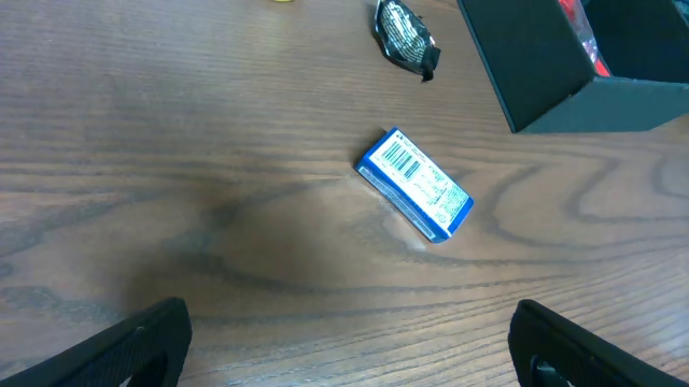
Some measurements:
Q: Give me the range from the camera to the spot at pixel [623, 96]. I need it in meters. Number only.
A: 0.287
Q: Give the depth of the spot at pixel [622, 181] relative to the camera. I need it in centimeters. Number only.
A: 34.2
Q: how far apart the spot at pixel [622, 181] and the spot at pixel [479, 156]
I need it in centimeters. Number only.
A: 17.3
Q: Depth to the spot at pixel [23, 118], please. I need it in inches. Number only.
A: 7.3
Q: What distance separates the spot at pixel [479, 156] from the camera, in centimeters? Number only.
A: 28.8
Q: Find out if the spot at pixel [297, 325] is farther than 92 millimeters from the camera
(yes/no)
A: yes
